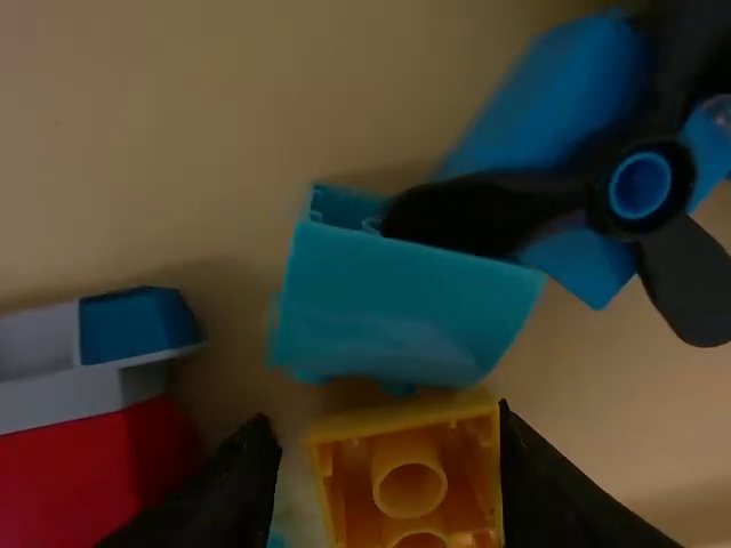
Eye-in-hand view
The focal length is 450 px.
What is the distance between the camera and the yellow block at x=408, y=490?
The yellow block at x=408, y=490 sits about 8.0 cm away.
Distance of the teal block at x=406, y=301 from camera < 14 cm?
yes
Between the black spinner at x=688, y=275 and pixel x=259, y=335, what's closest to the camera?
It's the black spinner at x=688, y=275.
From the viewpoint of this shot, is pixel x=183, y=456 under 4 cm away?
no
Is it the case that pixel x=595, y=419 lies farther from the camera than pixel x=464, y=89?
yes
Tell me how far into the scene pixel x=436, y=478 sits, measured from the camera.
Close to 7.9 cm.
